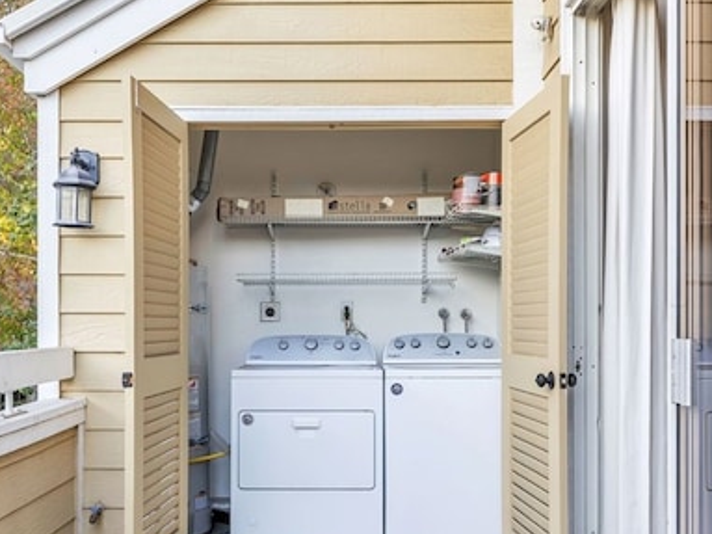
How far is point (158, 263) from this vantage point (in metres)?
2.39

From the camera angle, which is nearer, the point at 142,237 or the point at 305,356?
the point at 142,237

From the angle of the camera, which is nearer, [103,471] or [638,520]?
[638,520]

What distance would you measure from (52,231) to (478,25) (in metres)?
2.01

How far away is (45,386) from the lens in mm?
2574

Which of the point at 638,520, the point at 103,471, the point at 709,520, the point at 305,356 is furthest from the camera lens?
the point at 305,356

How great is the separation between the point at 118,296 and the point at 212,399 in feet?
4.02

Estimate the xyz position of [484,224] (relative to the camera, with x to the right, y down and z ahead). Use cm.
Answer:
(71, -23, 354)

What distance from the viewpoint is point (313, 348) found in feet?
11.1

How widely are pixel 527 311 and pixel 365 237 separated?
1470 mm

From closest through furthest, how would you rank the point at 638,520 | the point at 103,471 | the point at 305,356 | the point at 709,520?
1. the point at 709,520
2. the point at 638,520
3. the point at 103,471
4. the point at 305,356

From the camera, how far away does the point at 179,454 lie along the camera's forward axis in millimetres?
2535

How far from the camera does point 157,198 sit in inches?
94.4

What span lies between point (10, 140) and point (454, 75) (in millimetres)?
5139

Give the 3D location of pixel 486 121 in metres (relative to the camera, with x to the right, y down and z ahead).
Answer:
(0.56, -0.62, 2.78)

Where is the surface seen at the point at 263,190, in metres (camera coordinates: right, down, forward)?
(-0.55, -0.45, 3.76)

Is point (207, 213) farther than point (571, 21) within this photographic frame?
Yes

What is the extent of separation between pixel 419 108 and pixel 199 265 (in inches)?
61.8

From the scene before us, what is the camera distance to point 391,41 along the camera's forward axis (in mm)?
2770

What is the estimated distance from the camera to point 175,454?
2502 millimetres

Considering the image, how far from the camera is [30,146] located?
6290mm

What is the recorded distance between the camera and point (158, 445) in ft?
7.71

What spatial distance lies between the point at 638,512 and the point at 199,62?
8.04 ft
